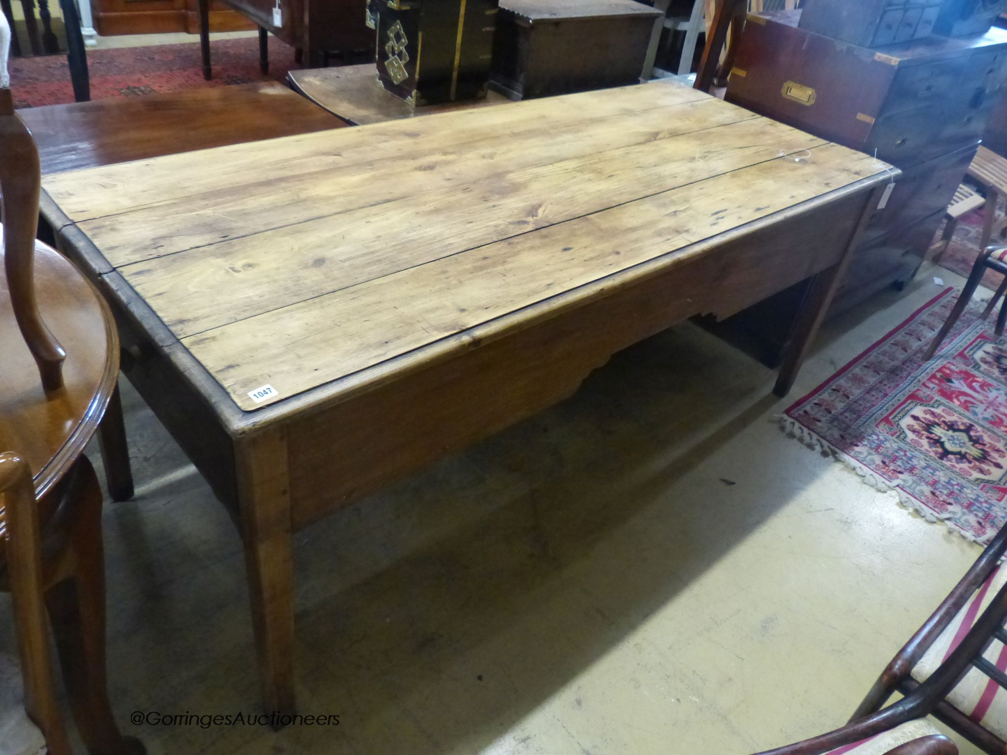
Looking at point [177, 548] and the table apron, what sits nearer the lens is the table apron.
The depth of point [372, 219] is 8.0 feet.
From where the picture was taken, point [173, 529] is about 9.5 feet away.
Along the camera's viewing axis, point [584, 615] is 9.2 feet out.
